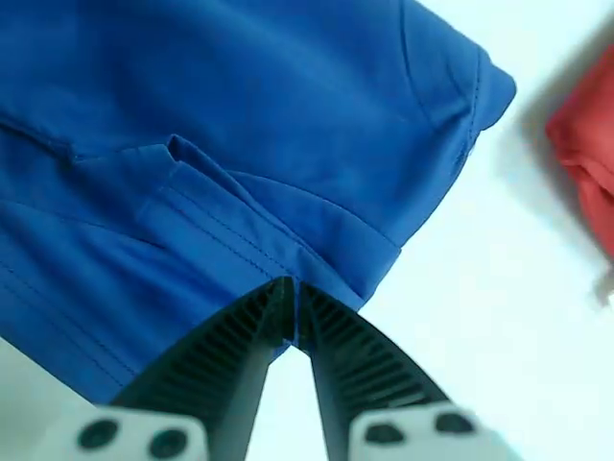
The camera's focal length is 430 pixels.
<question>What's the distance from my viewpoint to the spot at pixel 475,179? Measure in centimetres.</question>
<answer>Around 19.7 centimetres.</answer>
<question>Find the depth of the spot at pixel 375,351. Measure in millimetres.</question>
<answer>Around 100 millimetres.</answer>
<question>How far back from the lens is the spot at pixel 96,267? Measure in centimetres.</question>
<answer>Around 17.1 centimetres.</answer>
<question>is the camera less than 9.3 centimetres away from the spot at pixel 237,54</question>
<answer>No.</answer>
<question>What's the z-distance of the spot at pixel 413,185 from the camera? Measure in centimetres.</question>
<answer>Around 18.2 centimetres.</answer>
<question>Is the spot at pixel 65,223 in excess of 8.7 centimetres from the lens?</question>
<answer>Yes.</answer>
